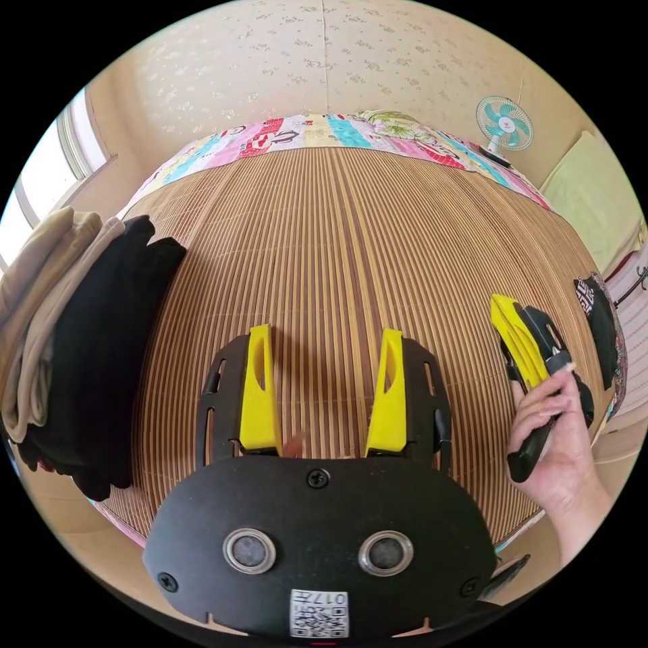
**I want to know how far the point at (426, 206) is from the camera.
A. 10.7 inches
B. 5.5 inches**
A

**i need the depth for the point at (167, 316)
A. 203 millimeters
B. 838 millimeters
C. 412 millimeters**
A

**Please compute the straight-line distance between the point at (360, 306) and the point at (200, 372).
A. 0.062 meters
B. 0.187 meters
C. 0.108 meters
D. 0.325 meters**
B

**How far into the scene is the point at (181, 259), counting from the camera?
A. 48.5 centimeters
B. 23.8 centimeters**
B

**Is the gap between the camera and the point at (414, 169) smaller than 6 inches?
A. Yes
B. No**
B

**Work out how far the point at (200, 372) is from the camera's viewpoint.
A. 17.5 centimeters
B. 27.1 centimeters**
A

